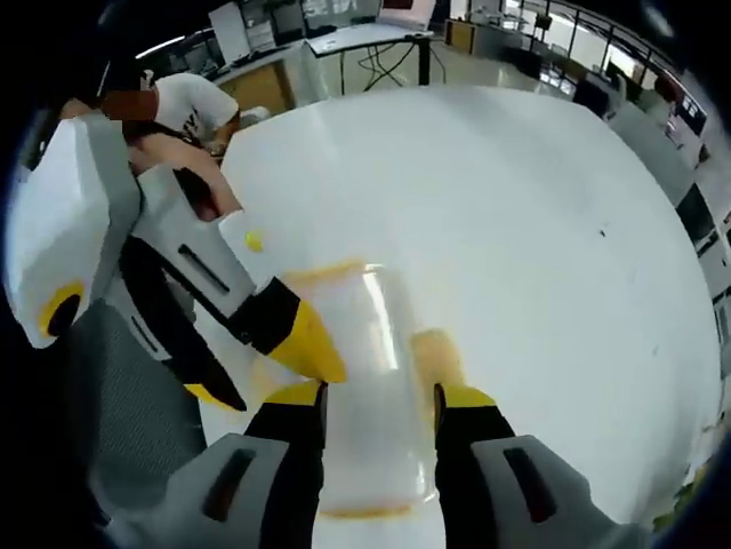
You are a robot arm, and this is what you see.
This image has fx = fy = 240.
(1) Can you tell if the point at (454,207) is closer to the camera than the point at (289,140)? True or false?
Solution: True.
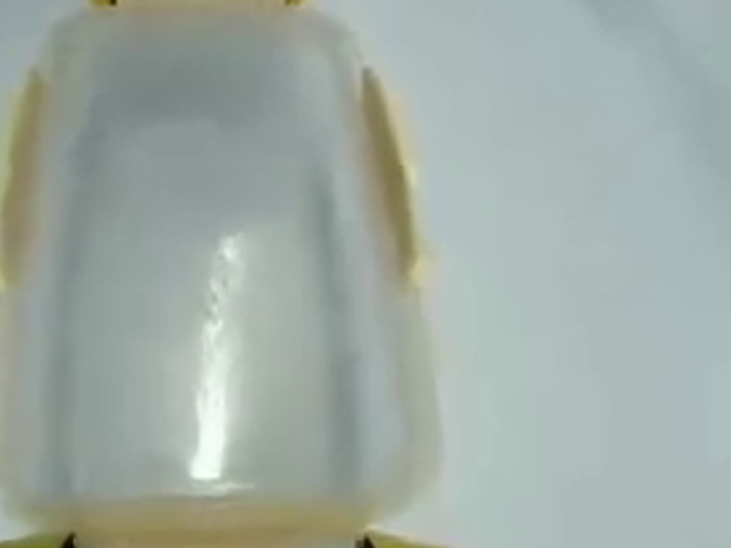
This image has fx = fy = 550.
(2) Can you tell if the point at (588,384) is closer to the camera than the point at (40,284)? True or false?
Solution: False.
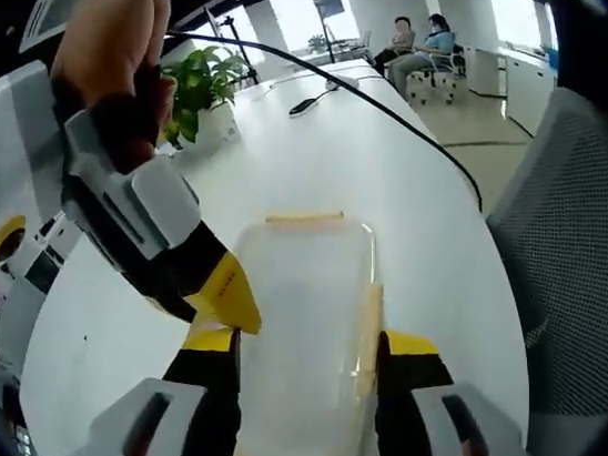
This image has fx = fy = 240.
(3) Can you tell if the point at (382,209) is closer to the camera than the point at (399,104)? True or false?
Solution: True.
